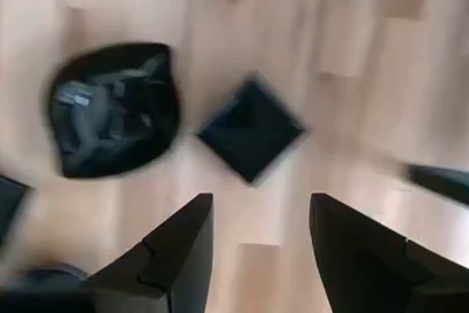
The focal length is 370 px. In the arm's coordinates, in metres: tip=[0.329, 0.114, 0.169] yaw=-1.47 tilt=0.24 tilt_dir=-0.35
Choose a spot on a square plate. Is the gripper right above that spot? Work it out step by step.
Square plate: pixel (251, 131)
Where the gripper would land: (221, 136)
Error right in the image ≈ 0.022 m
Error up in the image ≈ 0.004 m
Image right, in the arm's axes = (cos(yaw), sin(yaw)) = (cos(-1.47), sin(-1.47)) = (0.101, -0.995)
Image up, in the arm's axes = (-sin(yaw), cos(yaw)) = (0.995, 0.101)
Move = error right × image right + error up × image up = 0.022 × (0.101, -0.995) + 0.004 × (0.995, 0.101) = (0.006, -0.021) m
Target = tip + move = (0.329, 0.114) + (0.006, -0.021) = (0.335, 0.093) m
Distance to move = √(0.006² + (-0.021)²) = 0.022 m
Lined up (within 0.02 m)? 0.022 ≥ 0.02, so no
